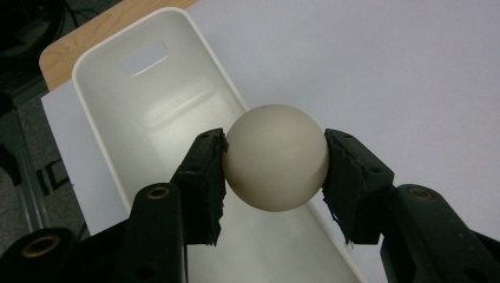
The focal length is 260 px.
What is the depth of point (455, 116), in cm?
23.1
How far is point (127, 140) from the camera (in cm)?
22.2
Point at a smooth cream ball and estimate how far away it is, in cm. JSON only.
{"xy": [275, 157], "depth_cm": 8.6}
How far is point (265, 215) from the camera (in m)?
0.23
